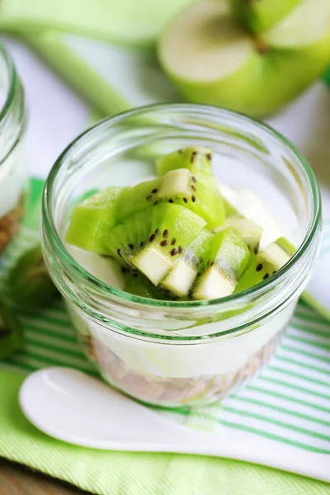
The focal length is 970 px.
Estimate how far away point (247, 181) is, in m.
0.35
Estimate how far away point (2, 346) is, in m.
0.34
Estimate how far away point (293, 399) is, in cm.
32.8
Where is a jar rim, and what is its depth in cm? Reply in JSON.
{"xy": [178, 304], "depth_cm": 26.7}
